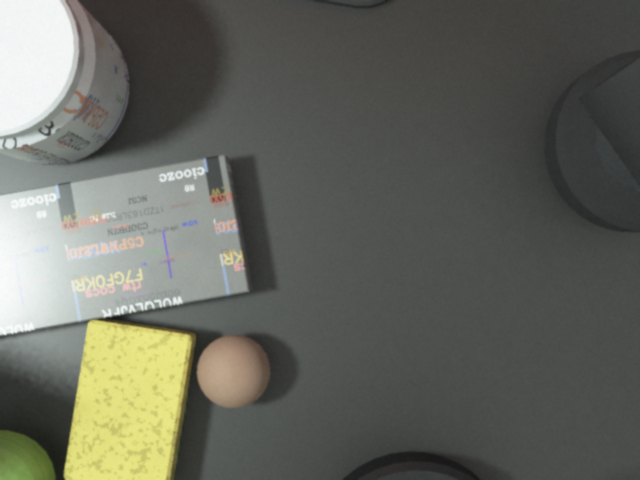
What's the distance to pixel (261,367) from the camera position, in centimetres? 52.3 centimetres
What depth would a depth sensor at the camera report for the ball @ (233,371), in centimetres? 51.5 centimetres
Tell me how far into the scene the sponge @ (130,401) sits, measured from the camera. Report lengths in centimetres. 52.6 centimetres
